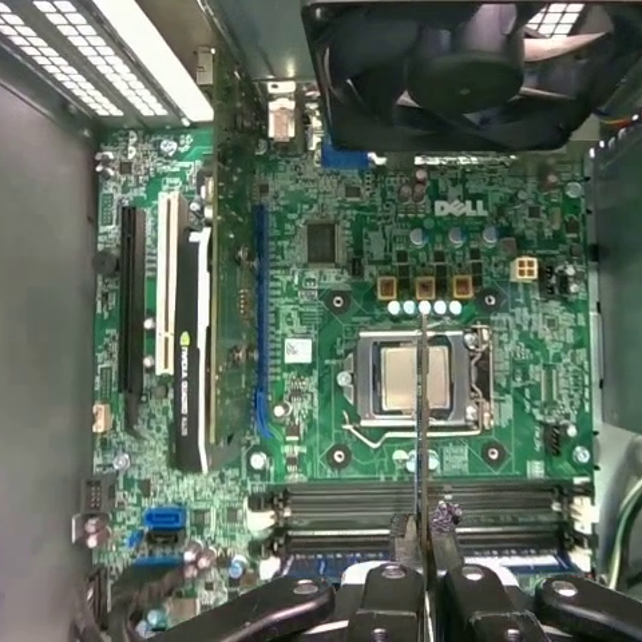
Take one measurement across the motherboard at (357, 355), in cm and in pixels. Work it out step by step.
Real size ≈ 24.4 cm
Edges: (95, 355), (589, 355)
Size in pixels = 589 - 95 = 494 px
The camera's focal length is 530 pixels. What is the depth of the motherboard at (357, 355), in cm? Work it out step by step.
Distance from the camera = focal length * real size / size in pixels = 530 * 24.4 / 494 = 26.2 cm
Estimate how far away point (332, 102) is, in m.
0.181
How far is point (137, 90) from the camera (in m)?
0.229
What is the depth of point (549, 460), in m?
0.260
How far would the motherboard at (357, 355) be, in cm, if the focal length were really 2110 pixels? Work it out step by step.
Distance from the camera = focal length * real size / size in pixels = 2110 * 24.4 / 494 = 104.2 cm
